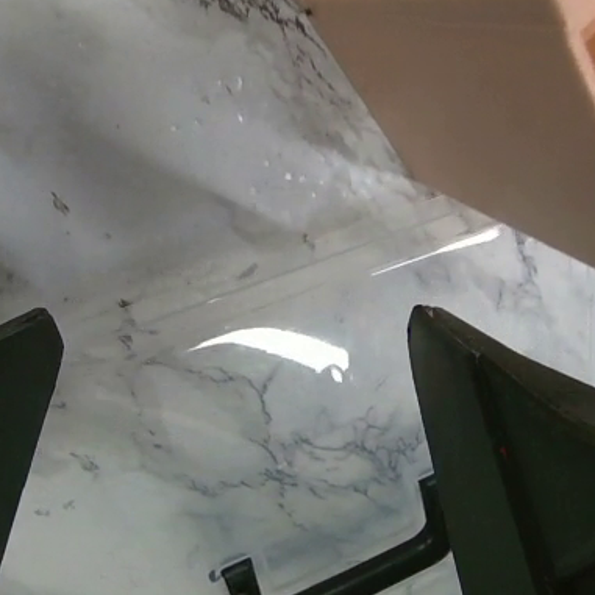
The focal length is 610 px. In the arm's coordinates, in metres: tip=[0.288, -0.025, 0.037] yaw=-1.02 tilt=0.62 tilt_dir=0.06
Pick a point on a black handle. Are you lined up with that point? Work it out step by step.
Black handle: at (420, 552)
Going straight down, the gripper lands at: (206, 280)
Gap right in the image ≈ 0.065 m
Gap up in the image ≈ -0.100 m
Image right, in the arm's axes = (cos(yaw), sin(yaw)) = (cos(-1.02), sin(-1.02)) = (0.523, -0.852)
Image up, in the arm's axes = (-sin(yaw), cos(yaw)) = (0.852, 0.523)
Move = gap right · image right + gap up · image up = 0.065 · (0.523, -0.852) + (-0.100) · (0.852, 0.523) = (-0.051, -0.108) m
New position = tip + move = (0.288, -0.025) + (-0.051, -0.108) = (0.237, -0.133) m
Distance to move = √((-0.051)² + (-0.108)²) = 0.119 m
Lined up (within 0.02 m)? 0.119 ≥ 0.02, so no
